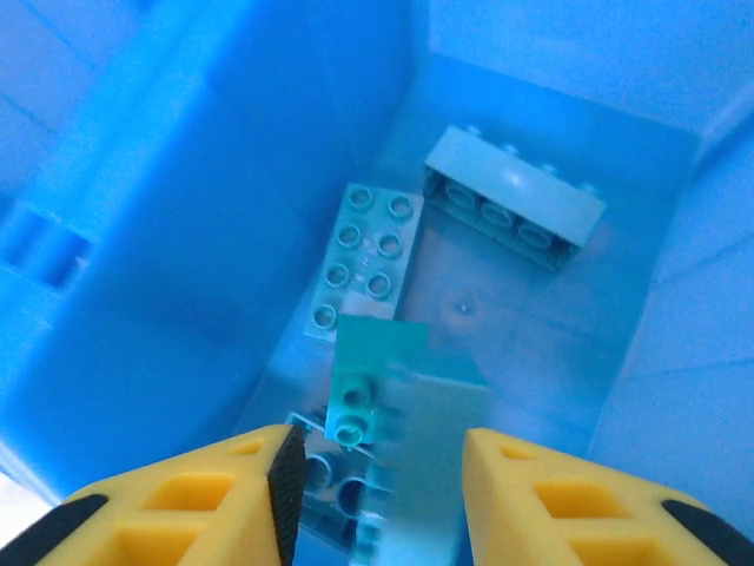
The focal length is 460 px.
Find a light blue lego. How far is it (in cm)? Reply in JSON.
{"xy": [372, 242], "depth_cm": 17.6}
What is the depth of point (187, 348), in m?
0.130
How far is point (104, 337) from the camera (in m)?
0.099
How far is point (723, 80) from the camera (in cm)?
16.3
